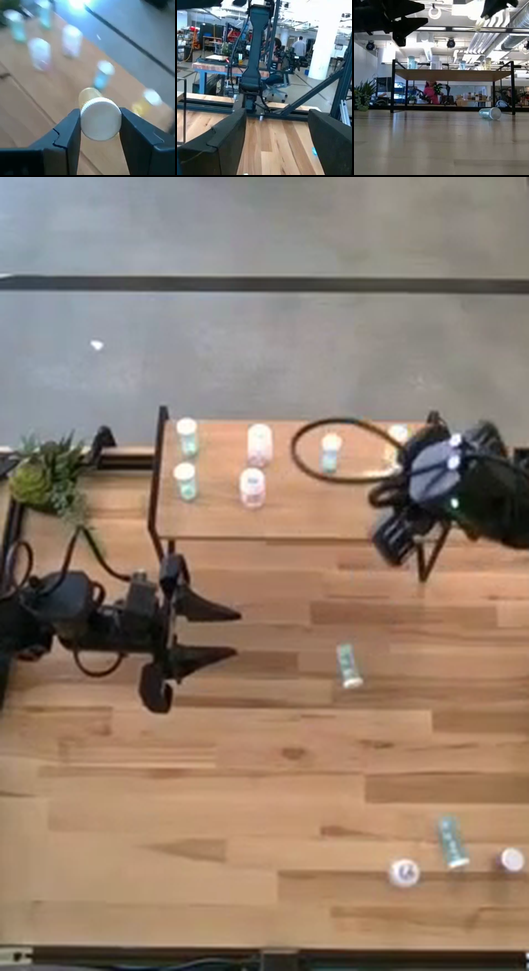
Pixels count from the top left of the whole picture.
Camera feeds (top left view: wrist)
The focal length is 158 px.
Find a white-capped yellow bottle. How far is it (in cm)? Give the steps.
Pixel: (98, 115)
Endpoints: (80, 115), (120, 112)
Span in pixels = sqrt((120 - 80)^2 + (115 - 112)^2) = 40 px
Actual span: about 2.5 cm
Distance from the camera = focal length * actual span / span in pixels = 158 * 2.5 / 40 = 9.9 cm
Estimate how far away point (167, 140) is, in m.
0.063
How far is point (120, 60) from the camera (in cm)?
172.9
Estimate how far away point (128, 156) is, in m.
0.084
